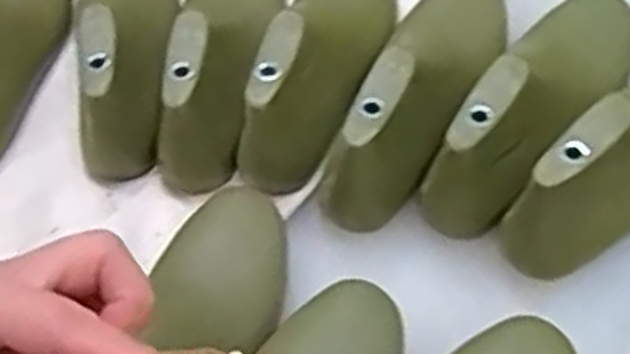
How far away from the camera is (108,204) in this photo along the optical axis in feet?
2.121

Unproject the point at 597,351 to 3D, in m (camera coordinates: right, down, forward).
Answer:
(0.169, 0.105, 0.569)

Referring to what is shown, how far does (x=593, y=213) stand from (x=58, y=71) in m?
0.426

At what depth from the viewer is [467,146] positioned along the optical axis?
0.572 meters

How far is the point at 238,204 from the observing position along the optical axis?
1.926ft

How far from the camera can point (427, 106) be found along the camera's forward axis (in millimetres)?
599

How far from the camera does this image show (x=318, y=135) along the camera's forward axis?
0.648m

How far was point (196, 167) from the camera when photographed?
63.0 cm

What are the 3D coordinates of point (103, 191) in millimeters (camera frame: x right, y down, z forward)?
(-149, 10, 652)

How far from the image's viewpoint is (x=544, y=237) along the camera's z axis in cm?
57.3

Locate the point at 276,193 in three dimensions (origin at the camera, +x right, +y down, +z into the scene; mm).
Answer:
(-27, 11, 640)

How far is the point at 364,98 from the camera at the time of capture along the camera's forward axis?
586 mm

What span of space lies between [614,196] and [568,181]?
4.2 cm

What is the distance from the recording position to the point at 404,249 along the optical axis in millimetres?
612
